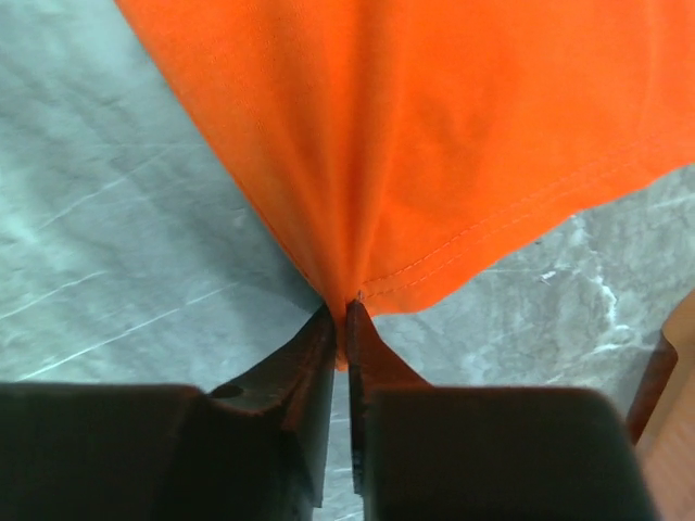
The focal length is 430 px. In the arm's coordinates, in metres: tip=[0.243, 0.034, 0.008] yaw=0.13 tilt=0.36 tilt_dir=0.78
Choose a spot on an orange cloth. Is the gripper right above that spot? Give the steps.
Orange cloth: at (406, 140)
Spot straight below the gripper: (339, 306)
Error right in the picture: about 0.021 m
Error up in the picture: about 0.059 m
Picture right, in the arm's axes = (cos(yaw), sin(yaw)) = (cos(0.13), sin(0.13)) = (0.992, 0.130)
Picture up, in the arm's axes = (-sin(yaw), cos(yaw)) = (-0.130, 0.992)
Move = error right * picture right + error up * picture up = 0.021 * (0.992, 0.130) + 0.059 * (-0.130, 0.992) = (0.013, 0.061) m
New position = tip + move = (0.243, 0.034) + (0.013, 0.061) = (0.256, 0.095) m
Distance to move = sqrt(0.013^2 + 0.061^2) = 0.062 m
Lined up (within 0.02 m)? 0.062 >= 0.02, so no
